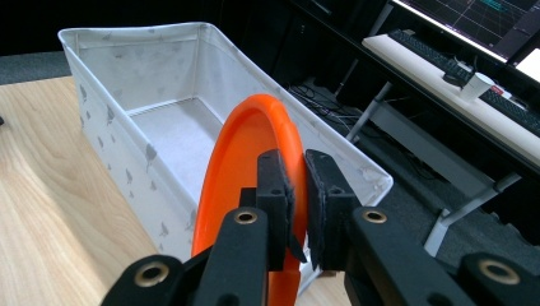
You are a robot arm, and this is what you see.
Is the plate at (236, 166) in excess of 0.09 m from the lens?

Yes

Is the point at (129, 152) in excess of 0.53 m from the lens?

No

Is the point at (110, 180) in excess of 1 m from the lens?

No

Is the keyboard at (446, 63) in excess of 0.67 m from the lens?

Yes

